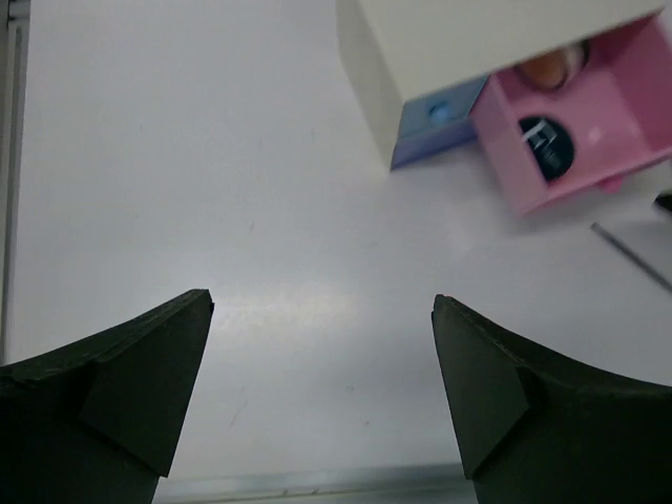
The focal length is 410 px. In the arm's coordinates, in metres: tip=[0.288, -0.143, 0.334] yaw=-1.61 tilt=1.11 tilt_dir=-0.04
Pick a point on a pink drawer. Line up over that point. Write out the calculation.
Pink drawer: pixel (614, 109)
Spot straight below the gripper: (333, 335)
Gap right in the picture: about 0.277 m
Gap up in the picture: about 0.216 m
Picture right, in the arm's axes = (cos(yaw), sin(yaw)) = (cos(-1.61), sin(-1.61)) = (-0.039, -0.999)
Picture up, in the arm's axes = (-sin(yaw), cos(yaw)) = (0.999, -0.039)
Move = gap right * picture right + gap up * picture up = 0.277 * (-0.039, -0.999) + 0.216 * (0.999, -0.039) = (0.205, -0.285) m
Target = tip + move = (0.288, -0.143) + (0.205, -0.285) = (0.493, -0.428) m
Distance to move = sqrt(0.205^2 + (-0.285)^2) = 0.351 m
Lined up already (within 0.02 m)? 0.351 >= 0.02, so no
